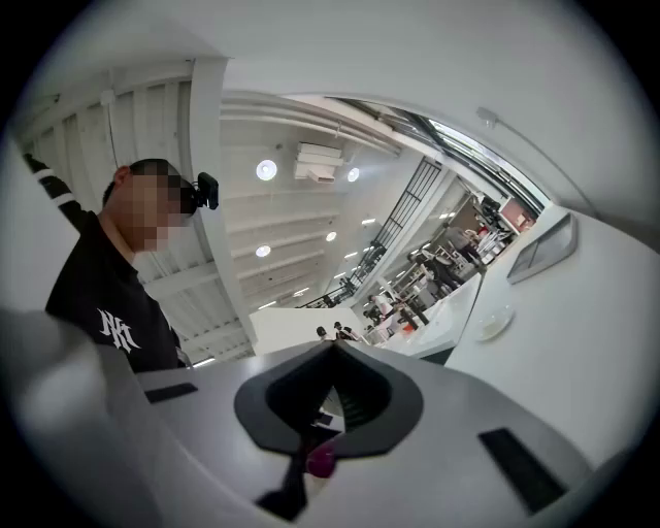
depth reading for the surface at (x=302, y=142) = 313 centimeters
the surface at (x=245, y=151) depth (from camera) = 266 centimeters
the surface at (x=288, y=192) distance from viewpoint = 394 centimeters
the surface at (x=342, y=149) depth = 380 centimeters
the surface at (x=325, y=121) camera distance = 267 centimeters
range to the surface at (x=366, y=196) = 522 centimeters
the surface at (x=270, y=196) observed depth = 374 centimeters
